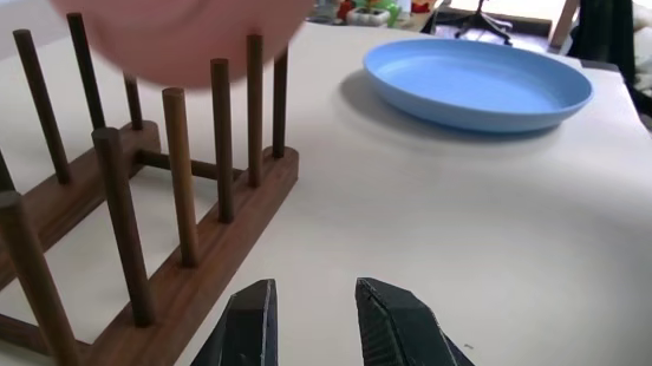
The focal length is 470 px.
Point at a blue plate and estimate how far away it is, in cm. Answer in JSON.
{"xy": [508, 96], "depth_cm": 43.6}
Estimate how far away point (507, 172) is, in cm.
33.2
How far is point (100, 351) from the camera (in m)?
0.18
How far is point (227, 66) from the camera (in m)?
0.20
